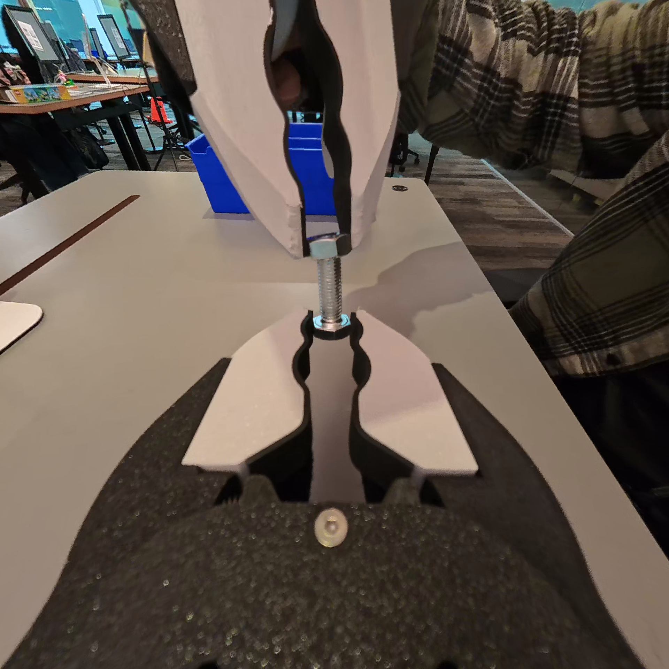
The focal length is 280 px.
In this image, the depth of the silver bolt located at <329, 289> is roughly 0.116 m.
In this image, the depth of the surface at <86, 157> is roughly 2.567 m.
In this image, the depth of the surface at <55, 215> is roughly 0.478 m.
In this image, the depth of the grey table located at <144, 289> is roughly 0.336 m.
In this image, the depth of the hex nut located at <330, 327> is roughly 0.122 m.
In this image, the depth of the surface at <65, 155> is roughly 2.119 m.
